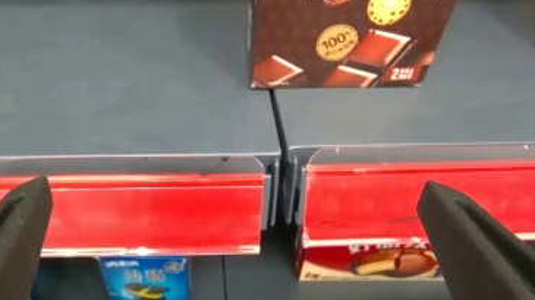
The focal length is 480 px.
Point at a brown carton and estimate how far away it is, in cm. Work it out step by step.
Location: (361, 12)
Edges: (251, 17), (449, 17)
Size in the image = 449 - 251 = 198 px
True size ≈ 9.1 cm
Distance from the camera = focal length · true size / size in the image = 480 · 9.1 / 198 = 22.1 cm
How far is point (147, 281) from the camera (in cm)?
54.5
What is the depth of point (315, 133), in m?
0.227
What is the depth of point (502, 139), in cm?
22.4
